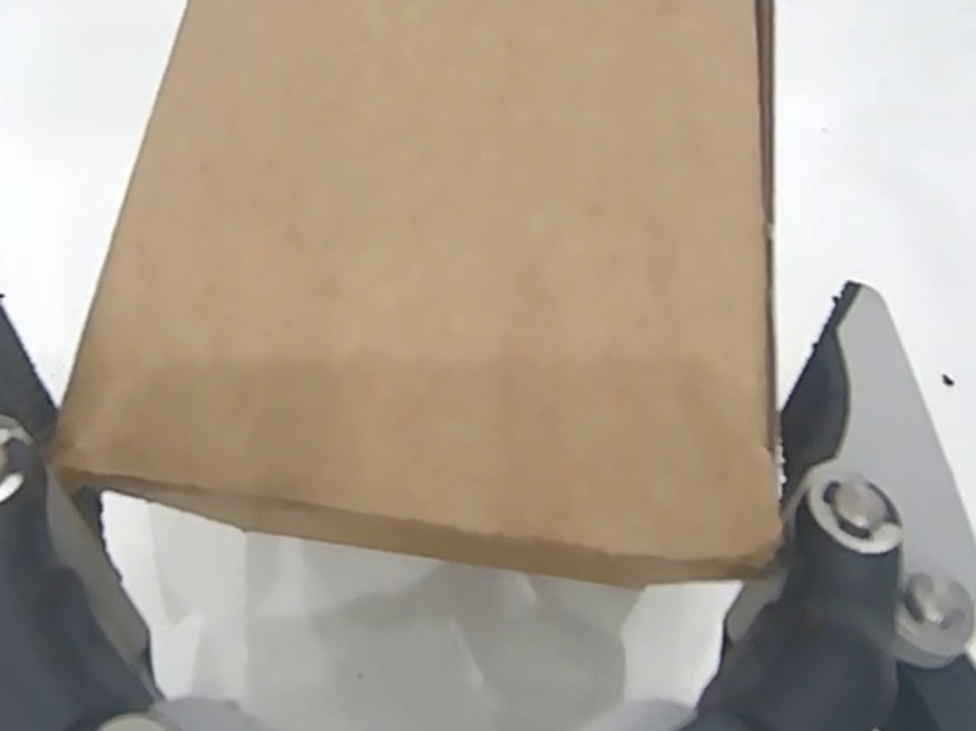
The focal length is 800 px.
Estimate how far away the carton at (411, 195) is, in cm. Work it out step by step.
True size ≈ 7.7 cm
Endpoints: (140, 155), (770, 248)
Size in the image = √((770 - 140)² + (248 - 155)²) = 637 px
Depth = focal length · true size / size in the image = 800 · 7.7 / 637 = 9.7 cm
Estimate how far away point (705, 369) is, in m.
0.085
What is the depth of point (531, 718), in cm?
14.3
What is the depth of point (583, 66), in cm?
10.1
